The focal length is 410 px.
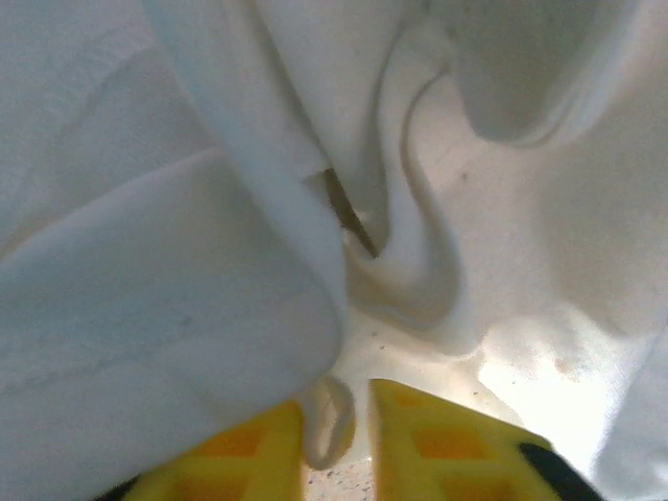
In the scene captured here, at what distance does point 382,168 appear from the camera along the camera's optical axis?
0.086 meters

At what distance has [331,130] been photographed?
7.9cm

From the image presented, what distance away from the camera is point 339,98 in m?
0.077

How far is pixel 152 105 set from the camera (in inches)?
2.77

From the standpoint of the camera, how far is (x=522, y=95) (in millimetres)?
90

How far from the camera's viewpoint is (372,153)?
0.275 feet

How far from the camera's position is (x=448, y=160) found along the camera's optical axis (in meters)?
0.092

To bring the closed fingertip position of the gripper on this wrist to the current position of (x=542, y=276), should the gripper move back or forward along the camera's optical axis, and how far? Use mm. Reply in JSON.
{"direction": "forward", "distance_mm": 22}

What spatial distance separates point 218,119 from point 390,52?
0.121 feet

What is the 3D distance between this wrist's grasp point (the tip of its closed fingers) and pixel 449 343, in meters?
0.031

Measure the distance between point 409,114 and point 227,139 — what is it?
1.50 inches

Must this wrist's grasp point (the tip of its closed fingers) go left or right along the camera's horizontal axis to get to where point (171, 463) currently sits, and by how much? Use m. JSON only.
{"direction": "left", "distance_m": 0.025}

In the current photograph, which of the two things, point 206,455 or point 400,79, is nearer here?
point 206,455

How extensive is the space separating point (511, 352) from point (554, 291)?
2.2 centimetres

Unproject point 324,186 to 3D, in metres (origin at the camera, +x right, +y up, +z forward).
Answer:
(-0.002, 0.013, 0.084)

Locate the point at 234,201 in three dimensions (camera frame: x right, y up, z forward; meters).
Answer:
(-0.018, 0.008, 0.072)

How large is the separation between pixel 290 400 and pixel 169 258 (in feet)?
0.115

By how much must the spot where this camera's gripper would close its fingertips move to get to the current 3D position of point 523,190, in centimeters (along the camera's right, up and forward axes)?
(4.7, 4.9, 1.0)

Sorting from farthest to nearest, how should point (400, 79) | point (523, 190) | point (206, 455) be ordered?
point (523, 190) > point (400, 79) > point (206, 455)

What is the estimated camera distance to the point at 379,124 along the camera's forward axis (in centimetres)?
8.2

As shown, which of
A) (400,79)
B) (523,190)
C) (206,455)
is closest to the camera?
(206,455)

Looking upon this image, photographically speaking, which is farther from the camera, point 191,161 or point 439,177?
point 439,177

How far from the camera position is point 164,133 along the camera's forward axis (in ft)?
0.234

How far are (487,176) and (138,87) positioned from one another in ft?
0.253

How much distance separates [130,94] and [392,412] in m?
0.073

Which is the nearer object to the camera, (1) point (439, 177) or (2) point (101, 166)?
(2) point (101, 166)

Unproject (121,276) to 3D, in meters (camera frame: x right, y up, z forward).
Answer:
(-0.034, -0.004, 0.065)
